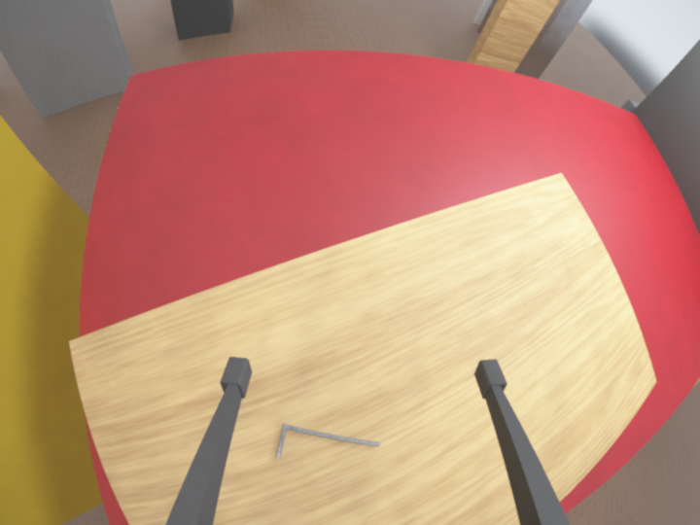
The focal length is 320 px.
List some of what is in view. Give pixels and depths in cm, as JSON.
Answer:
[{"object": "hex key", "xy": [318, 434], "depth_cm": 22.6}]

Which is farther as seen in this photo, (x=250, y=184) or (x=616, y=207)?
(x=616, y=207)

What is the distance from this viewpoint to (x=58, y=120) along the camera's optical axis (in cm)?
100.0

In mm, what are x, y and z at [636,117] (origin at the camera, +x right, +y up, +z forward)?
(828, 420, 592)

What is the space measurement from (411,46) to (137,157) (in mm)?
1753

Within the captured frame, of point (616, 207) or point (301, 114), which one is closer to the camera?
point (301, 114)

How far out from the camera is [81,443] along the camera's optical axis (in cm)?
41.9

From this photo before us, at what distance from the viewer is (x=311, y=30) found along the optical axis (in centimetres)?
143.2

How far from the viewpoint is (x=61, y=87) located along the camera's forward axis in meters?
0.90

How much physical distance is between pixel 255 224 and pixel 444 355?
20.9 cm

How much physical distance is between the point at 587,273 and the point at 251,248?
0.40 m

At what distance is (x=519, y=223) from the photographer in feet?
1.11

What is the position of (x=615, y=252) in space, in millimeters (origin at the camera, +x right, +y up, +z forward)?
(395, 15, 360)

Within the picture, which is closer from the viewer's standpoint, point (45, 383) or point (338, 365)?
point (338, 365)

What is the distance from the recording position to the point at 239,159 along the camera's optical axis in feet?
1.01

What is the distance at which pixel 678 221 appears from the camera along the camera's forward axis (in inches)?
17.83

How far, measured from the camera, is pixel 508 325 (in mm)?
289

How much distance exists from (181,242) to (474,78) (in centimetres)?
49.3
